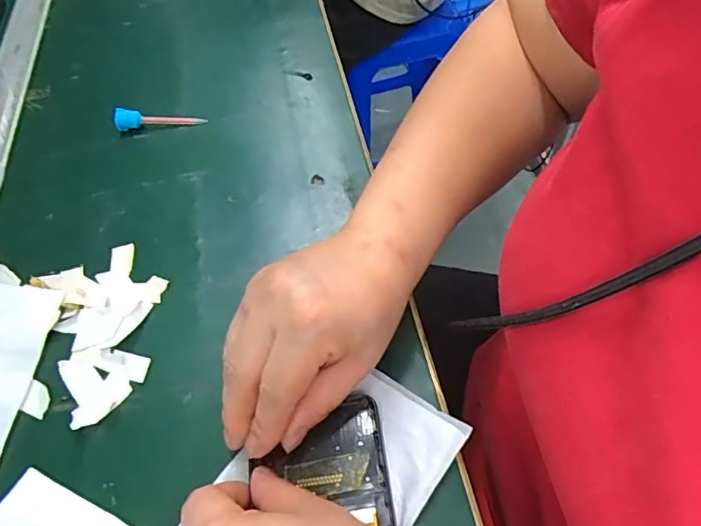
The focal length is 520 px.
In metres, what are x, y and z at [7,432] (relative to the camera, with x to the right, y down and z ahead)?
(-0.201, 0.100, 0.306)

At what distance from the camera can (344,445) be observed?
283 millimetres

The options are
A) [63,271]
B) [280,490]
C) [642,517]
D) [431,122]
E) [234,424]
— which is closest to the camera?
[642,517]

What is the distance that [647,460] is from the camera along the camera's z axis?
168 mm

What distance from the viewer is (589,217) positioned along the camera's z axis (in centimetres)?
20.8

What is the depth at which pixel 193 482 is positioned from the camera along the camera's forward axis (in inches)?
11.27

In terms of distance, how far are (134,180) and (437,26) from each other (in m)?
0.828

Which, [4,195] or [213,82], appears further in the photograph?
[213,82]

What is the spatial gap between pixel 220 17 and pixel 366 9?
47.2cm

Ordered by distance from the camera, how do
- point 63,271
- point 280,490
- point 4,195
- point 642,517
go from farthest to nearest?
1. point 4,195
2. point 63,271
3. point 280,490
4. point 642,517

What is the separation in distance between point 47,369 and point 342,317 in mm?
205

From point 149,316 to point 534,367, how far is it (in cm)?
24.2

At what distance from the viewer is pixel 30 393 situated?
31.8 centimetres

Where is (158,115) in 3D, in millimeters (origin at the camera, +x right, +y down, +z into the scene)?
(-167, -129, 455)

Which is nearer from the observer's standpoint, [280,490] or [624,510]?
[624,510]

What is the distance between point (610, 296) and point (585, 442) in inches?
2.17

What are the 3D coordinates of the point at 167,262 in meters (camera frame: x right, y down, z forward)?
(-0.130, 0.000, 0.370)

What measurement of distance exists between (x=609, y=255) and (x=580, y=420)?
6.2cm

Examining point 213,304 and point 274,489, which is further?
point 213,304

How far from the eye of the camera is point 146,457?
0.295 m

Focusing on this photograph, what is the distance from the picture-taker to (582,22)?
0.261m

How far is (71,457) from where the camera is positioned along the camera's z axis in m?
0.293

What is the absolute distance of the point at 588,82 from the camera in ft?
1.170
